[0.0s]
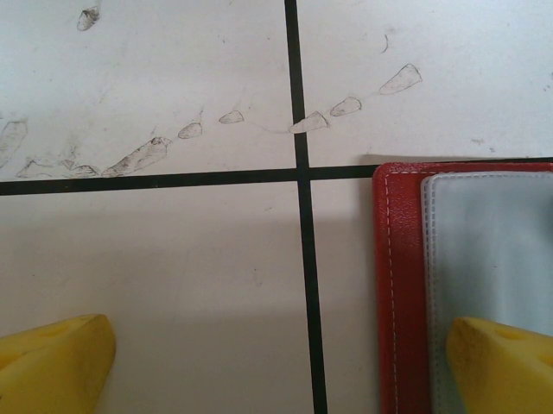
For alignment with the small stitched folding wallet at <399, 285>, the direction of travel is right.
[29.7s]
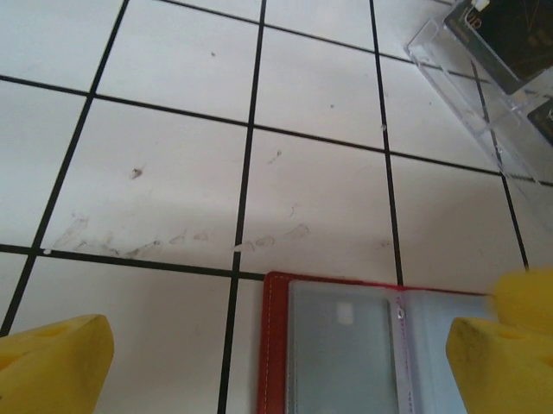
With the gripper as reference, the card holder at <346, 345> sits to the right.
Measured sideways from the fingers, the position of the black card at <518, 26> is 0.183 metres to the right.
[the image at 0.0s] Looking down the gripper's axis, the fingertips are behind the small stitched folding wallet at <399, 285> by 0.009 metres.
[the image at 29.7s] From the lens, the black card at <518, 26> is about 0.258 metres away.
